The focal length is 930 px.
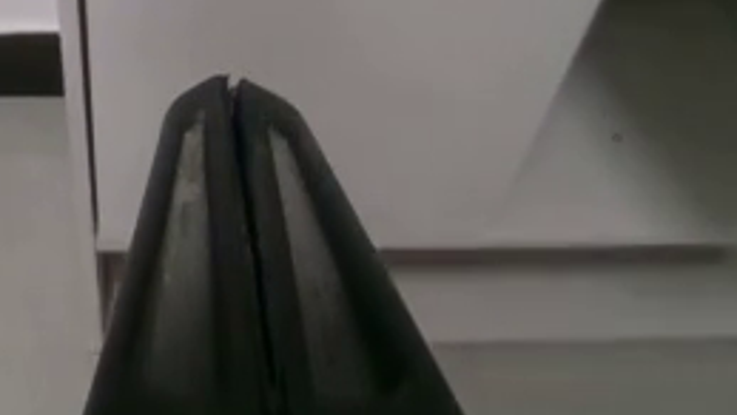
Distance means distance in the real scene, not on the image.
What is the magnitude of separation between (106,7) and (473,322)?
375 mm

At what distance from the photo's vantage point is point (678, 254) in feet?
2.253

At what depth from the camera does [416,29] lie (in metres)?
0.396

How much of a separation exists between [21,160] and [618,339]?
42.7cm

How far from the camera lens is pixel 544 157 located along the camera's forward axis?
57.5 cm

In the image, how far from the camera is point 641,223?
1.857ft

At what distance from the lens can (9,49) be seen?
0.619 metres

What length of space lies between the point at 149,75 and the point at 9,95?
31.7 cm

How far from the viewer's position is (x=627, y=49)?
636mm

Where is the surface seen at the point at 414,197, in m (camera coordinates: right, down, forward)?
(0.020, -0.005, 0.488)

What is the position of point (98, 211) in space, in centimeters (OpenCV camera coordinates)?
(-13.6, 0.3, 45.0)

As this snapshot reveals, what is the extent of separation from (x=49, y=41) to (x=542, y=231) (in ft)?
1.150

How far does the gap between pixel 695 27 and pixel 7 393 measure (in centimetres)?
50.0

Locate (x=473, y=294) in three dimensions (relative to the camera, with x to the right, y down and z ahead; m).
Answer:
(0.064, 0.057, 0.648)

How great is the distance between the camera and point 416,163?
46.7cm

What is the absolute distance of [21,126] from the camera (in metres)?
0.643

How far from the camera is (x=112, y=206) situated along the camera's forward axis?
447mm
